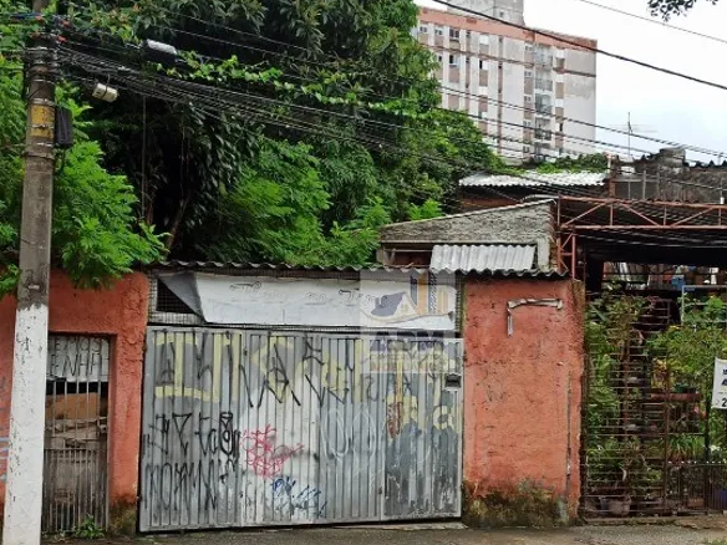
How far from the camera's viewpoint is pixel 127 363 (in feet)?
39.3

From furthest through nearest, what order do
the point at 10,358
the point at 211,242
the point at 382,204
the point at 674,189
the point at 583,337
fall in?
the point at 674,189 > the point at 382,204 > the point at 211,242 > the point at 583,337 > the point at 10,358

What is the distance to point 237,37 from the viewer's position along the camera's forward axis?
18.3 meters

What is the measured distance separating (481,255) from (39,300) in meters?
13.4

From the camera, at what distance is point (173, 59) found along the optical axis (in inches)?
471

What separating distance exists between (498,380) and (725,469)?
4070 millimetres

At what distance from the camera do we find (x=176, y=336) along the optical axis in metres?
12.2

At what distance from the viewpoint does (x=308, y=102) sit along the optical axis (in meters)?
19.3

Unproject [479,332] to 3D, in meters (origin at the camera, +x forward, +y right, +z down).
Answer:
(13.31, 1.44, 0.75)

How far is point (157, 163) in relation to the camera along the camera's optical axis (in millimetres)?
17493

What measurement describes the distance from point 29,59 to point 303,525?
593cm

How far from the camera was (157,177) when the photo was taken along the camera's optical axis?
17515 millimetres

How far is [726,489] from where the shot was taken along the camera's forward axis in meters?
14.9

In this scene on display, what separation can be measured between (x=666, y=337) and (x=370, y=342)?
5.31 metres

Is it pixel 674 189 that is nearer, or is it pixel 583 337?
pixel 583 337

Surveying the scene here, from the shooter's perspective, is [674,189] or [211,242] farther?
[674,189]

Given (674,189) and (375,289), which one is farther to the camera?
(674,189)

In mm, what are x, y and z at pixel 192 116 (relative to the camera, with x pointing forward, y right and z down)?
(16570, -2578, -2352)

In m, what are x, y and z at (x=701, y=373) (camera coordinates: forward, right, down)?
(15.18, 4.81, 1.44)

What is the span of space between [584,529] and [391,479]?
2545 mm

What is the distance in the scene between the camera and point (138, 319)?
39.6 feet

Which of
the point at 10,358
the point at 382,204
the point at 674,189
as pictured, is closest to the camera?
the point at 10,358

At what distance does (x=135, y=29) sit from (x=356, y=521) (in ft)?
26.7
